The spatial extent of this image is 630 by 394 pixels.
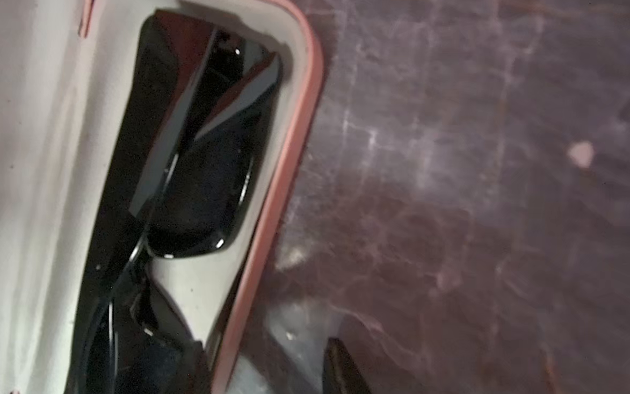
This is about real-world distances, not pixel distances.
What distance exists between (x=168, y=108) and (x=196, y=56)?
0.050 ft

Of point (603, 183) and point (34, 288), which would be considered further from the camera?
point (34, 288)

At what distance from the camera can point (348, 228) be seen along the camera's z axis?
0.328ft

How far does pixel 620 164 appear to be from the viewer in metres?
0.084

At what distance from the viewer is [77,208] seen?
0.110 m

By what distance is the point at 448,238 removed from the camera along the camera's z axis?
9.4 centimetres

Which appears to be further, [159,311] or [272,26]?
[159,311]

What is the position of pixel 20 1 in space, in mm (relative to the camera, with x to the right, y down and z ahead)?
(-74, -46, 78)

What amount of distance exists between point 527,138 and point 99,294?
12.0 cm

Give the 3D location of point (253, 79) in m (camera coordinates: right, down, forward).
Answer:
(-0.016, -0.028, 0.090)

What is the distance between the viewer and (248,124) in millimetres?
94

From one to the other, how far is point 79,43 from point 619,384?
6.02 inches

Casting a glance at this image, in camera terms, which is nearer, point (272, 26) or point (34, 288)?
point (272, 26)

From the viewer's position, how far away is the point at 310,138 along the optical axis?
0.099 metres

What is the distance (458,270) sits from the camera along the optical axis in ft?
0.310

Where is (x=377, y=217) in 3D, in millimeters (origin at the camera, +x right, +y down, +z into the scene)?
(15, 5, 98)

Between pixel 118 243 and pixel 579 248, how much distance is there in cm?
11.5

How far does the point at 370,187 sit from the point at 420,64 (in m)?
0.031

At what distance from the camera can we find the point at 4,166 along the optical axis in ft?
0.299

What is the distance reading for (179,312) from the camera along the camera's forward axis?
117mm
